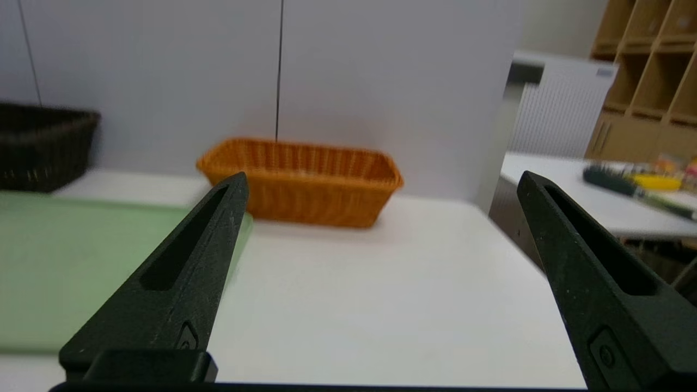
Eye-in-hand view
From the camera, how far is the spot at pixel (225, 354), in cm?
Approx. 29.2 centimeters.
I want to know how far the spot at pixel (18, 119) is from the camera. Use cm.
Approx. 59.4 centimeters.
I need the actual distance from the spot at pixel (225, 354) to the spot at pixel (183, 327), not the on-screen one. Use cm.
Approx. 25.2 centimeters.
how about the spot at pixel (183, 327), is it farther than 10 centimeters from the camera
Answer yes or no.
No.
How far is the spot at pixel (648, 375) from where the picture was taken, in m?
Approx. 0.062 meters.
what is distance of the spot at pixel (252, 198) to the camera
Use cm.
Approx. 50.2 centimeters.
